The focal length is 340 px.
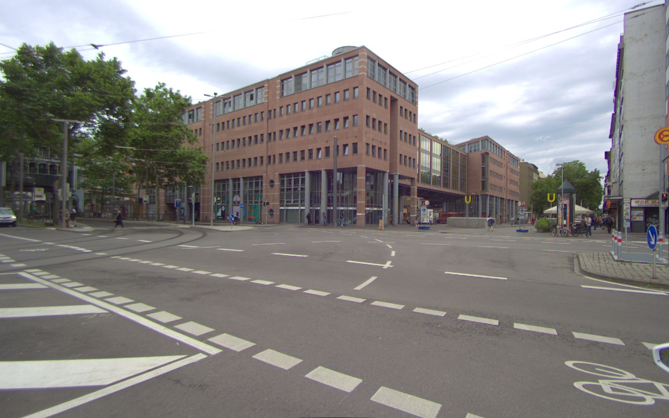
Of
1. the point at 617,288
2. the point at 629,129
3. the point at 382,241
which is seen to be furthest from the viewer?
the point at 629,129

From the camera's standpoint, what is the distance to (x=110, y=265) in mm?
8420

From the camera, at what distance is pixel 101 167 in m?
57.2

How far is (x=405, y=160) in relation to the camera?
4843cm

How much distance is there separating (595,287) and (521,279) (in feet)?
4.54

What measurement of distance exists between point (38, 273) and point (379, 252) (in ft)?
30.6

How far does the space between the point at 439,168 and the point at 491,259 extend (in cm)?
6557

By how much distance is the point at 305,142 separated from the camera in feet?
146

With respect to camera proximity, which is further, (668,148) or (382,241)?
(668,148)

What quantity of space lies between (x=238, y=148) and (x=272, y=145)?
745 centimetres

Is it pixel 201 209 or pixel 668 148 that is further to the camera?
pixel 201 209

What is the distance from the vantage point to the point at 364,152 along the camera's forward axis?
40053 millimetres

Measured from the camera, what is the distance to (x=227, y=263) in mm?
9007

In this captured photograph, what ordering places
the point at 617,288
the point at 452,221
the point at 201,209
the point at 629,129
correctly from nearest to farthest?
the point at 617,288, the point at 629,129, the point at 452,221, the point at 201,209

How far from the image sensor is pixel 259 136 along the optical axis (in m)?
50.7

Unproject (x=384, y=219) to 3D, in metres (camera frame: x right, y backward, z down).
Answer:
(6.04, -44.02, 0.94)

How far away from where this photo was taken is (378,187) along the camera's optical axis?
148 ft

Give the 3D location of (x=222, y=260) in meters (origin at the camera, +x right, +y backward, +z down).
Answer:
(-3.14, -9.45, 1.30)

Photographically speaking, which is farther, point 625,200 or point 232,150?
point 232,150

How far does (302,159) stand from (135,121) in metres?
22.4

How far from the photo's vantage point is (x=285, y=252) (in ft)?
37.9

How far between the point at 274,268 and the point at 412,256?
200 inches

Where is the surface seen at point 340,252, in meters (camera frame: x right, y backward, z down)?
(0.14, -11.65, 1.32)
